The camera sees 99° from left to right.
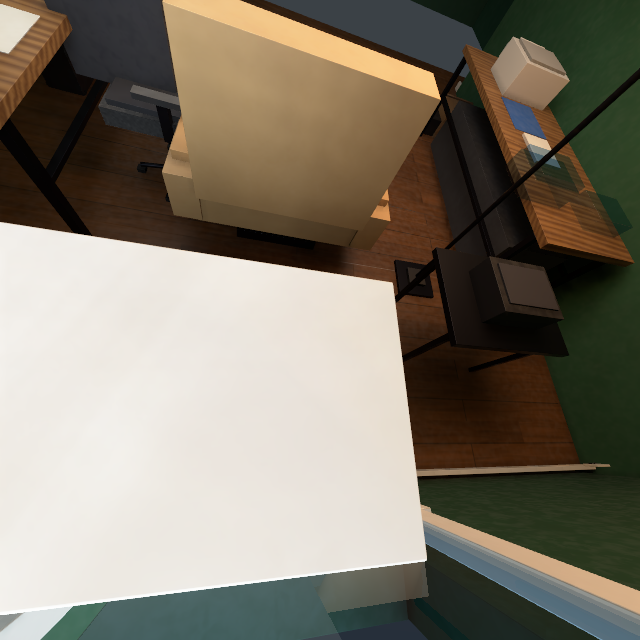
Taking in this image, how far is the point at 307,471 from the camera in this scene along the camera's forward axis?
187mm

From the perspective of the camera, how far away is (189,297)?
0.212 meters

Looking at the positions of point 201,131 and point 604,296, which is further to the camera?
point 604,296

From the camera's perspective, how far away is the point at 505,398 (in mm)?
2002

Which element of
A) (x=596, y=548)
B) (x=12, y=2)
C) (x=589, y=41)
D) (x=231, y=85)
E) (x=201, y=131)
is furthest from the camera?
(x=589, y=41)

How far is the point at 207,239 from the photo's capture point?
72.80 inches

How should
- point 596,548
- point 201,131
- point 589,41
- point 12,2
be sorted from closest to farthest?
point 596,548, point 201,131, point 12,2, point 589,41

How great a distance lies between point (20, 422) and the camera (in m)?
0.157

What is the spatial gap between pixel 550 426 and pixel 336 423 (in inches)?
100.93

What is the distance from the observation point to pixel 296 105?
0.995m

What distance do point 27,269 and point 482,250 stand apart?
247.9 cm

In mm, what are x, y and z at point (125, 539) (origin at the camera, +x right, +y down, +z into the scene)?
(-106, 120, 150)

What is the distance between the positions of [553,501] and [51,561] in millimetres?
1470

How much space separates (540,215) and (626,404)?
1.331 meters

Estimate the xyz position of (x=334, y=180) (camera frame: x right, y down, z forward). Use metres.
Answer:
(0.068, -0.651, 1.283)

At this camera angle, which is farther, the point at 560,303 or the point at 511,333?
the point at 560,303

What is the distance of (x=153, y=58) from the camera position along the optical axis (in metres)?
1.359

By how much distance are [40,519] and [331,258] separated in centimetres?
202.1

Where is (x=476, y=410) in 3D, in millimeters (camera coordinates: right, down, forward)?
(1080, 625, 1897)

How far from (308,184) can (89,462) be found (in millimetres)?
1357

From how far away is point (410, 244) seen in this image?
2359 millimetres

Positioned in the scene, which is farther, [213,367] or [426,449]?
[426,449]

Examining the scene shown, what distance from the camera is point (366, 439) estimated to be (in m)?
0.206
